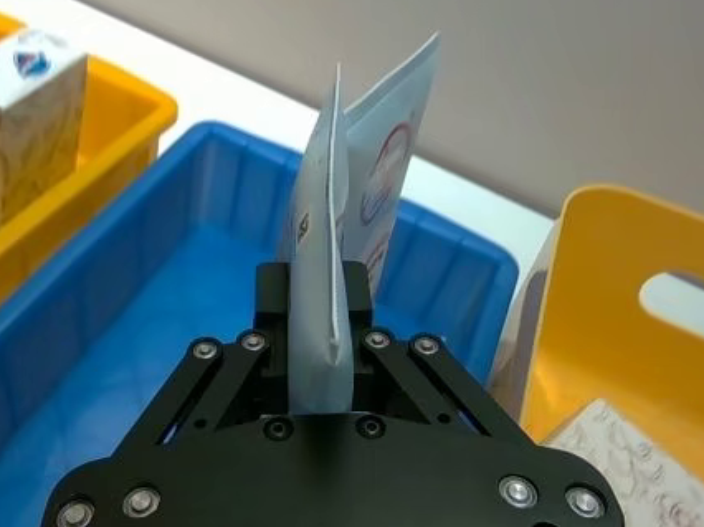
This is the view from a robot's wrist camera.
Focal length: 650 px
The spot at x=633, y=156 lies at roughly 41.8 centimeters from the camera.
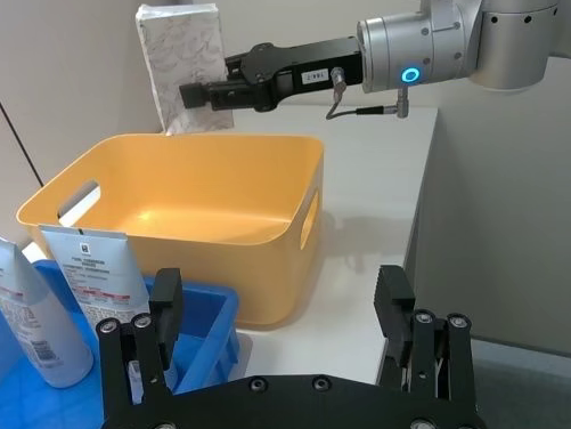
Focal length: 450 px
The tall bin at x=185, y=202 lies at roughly 59.0 centimeters from the camera.
